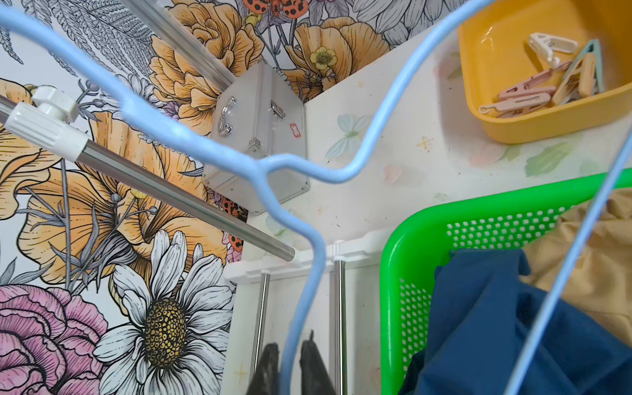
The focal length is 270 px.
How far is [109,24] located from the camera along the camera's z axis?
1.696 feet

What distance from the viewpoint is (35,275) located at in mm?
336

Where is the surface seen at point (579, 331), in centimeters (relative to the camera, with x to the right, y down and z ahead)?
(16.5, 8.0, 18.7)

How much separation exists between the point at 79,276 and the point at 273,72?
517 millimetres

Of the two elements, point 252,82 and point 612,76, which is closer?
point 612,76

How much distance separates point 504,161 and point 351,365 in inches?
12.96

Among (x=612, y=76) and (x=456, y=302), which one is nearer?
(x=456, y=302)

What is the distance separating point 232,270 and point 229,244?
0.09m

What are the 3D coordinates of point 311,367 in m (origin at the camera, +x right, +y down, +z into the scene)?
(-0.001, 0.046, 0.078)

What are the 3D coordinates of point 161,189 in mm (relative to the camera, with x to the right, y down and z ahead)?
(-171, -8, 289)

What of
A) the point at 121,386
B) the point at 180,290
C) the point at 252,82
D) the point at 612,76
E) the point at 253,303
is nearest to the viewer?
the point at 612,76

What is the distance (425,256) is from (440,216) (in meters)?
0.05

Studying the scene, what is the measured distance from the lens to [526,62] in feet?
1.38

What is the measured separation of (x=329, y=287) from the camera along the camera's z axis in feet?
1.49

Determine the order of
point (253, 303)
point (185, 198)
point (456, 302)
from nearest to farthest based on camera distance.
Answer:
point (456, 302), point (185, 198), point (253, 303)

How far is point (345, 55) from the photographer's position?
68.0cm

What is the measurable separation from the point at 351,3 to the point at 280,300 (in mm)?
576

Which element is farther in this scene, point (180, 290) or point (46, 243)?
point (180, 290)

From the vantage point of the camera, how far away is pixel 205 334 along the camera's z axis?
0.51 m

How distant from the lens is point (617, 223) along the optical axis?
22.6cm

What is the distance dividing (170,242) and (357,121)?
0.43m

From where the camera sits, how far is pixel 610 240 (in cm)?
23.0

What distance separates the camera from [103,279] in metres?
0.40
